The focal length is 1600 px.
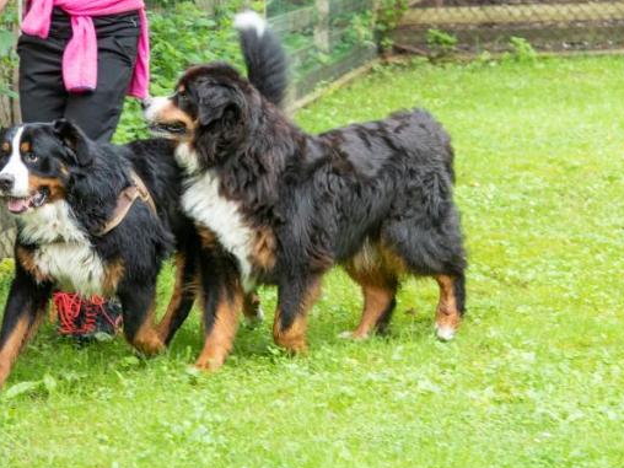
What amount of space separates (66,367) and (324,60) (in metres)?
7.69

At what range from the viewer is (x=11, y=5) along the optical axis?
7.55 m

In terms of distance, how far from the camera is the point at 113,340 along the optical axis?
6567 millimetres

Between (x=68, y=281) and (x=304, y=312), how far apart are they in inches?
37.0

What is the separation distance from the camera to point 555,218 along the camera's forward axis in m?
8.78

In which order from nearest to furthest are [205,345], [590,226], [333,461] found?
1. [333,461]
2. [205,345]
3. [590,226]

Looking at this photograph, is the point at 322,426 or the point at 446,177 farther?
the point at 446,177

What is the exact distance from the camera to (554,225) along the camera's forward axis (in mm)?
8605

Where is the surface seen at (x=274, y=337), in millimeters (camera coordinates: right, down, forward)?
(-146, 405, 6315)

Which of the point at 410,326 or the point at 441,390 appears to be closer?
the point at 441,390

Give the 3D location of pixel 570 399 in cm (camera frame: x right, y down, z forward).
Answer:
(92, 59, 570)

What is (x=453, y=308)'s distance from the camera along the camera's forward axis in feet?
21.8

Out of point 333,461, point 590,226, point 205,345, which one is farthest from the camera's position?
point 590,226

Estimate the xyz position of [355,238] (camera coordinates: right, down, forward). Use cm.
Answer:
(17, 2, 641)

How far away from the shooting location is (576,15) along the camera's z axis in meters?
16.3

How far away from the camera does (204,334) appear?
20.4 ft

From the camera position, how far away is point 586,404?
5653mm

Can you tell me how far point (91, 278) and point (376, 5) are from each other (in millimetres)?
10434

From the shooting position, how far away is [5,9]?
7542mm

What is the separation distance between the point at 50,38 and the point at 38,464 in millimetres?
2015

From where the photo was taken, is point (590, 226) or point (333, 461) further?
point (590, 226)

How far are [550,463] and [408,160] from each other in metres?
1.90

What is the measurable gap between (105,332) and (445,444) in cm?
189
